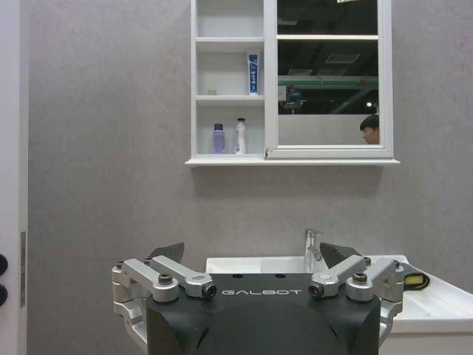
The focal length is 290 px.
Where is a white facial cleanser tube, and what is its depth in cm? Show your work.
Location: (253, 55)
Opposite edges: (253, 49), (253, 95)
Span in the image = 95 − 49 = 46 px
Physical span ≈ 18.6 cm
Distance from the camera = focal length × physical span / span in the image = 290 × 18.6 / 46 = 117.3 cm
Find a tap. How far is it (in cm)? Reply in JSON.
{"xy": [312, 257], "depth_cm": 111.1}
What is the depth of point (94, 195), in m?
1.20
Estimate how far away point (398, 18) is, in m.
1.21
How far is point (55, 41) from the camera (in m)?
1.21
